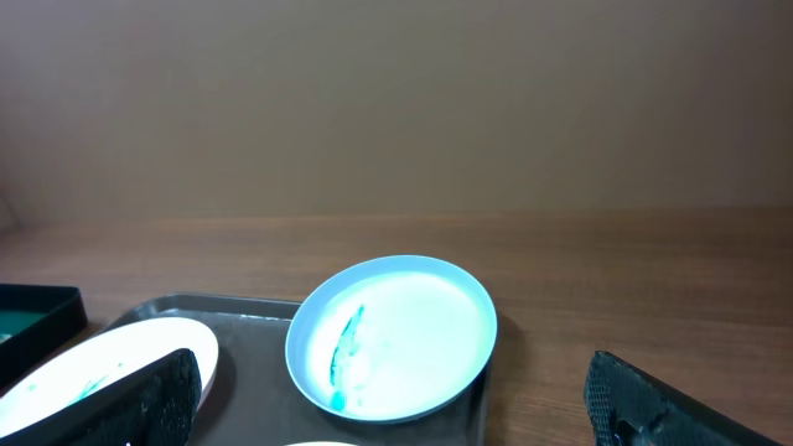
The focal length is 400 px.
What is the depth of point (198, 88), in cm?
62.2
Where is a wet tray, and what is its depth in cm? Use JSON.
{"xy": [257, 410], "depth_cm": 32.0}
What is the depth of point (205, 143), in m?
0.664
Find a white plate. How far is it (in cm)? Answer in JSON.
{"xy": [122, 351], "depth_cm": 39.5}
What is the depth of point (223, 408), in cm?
32.7
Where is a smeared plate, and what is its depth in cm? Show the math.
Pixel: (392, 333)
Edge pixels: (290, 373), (492, 306)
Span in pixels = √((492 − 290)² + (373 − 306)²) = 213 px
Physical span ≈ 17.9 cm
Depth = focal length × physical span ÷ span in pixels = 400 × 17.9 ÷ 213 = 33.6 cm
